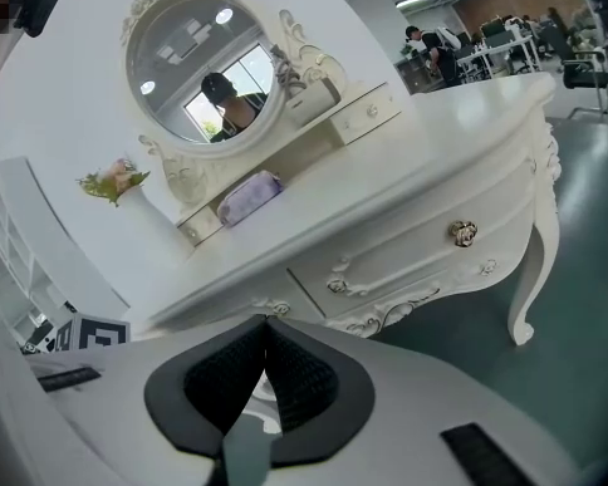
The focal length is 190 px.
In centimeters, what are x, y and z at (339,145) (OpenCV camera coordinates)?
(9.3, -23.2, 42.4)

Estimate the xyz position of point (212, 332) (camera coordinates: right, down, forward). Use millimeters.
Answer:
(-43, 45, 83)

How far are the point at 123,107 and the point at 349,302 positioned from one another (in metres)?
0.839

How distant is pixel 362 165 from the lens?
0.848ft

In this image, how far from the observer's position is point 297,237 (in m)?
0.198

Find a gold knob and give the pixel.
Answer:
[464, 234]

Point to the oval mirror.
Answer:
(197,68)

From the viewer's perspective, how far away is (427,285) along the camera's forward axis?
0.256 metres

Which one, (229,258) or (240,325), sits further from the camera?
(229,258)

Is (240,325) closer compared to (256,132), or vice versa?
(240,325)

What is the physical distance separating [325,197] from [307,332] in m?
0.178

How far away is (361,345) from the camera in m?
0.081

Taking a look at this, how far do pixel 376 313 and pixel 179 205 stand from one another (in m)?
0.636

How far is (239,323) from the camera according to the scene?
0.096 m

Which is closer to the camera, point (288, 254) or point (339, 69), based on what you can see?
point (288, 254)

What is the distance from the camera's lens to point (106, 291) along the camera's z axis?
72.7 cm

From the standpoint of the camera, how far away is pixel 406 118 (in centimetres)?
32.0

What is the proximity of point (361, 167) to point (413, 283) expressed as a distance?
0.571 ft

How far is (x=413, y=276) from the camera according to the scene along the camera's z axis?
0.246m
